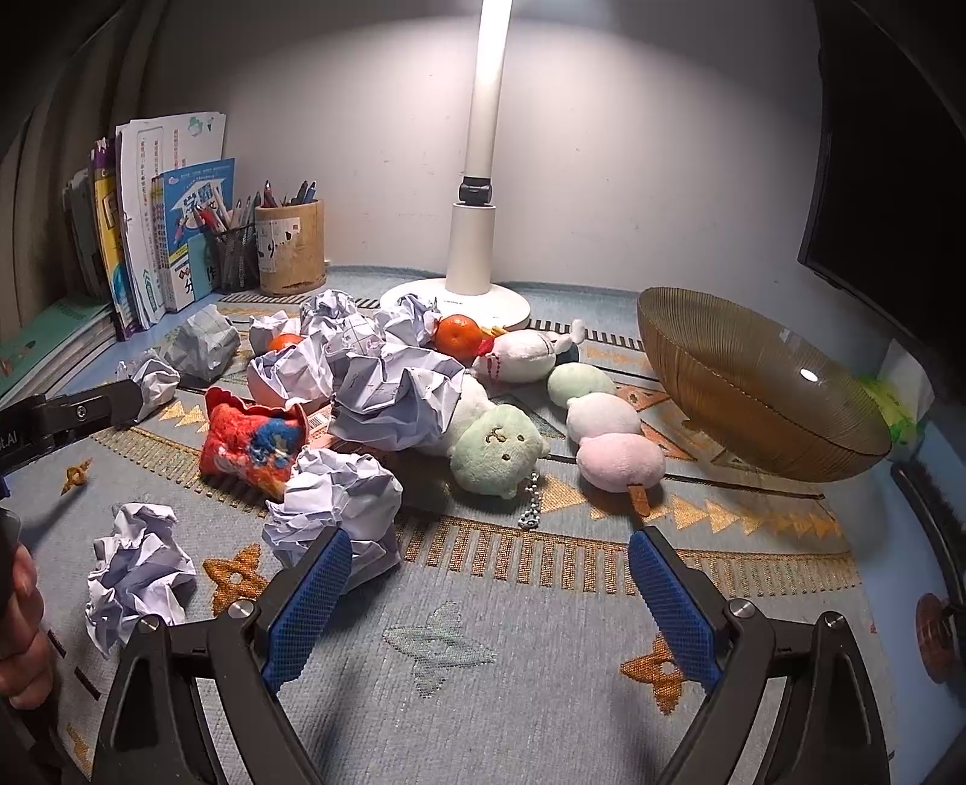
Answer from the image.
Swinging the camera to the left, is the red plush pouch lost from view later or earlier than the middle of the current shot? Later
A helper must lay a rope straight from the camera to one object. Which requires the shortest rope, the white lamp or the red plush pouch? The red plush pouch
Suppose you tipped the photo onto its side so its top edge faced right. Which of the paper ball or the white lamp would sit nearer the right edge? The white lamp
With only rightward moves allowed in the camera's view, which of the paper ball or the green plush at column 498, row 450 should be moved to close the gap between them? The paper ball
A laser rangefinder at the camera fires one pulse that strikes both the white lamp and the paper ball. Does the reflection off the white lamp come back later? Yes
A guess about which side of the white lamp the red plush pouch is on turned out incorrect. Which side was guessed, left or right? Right
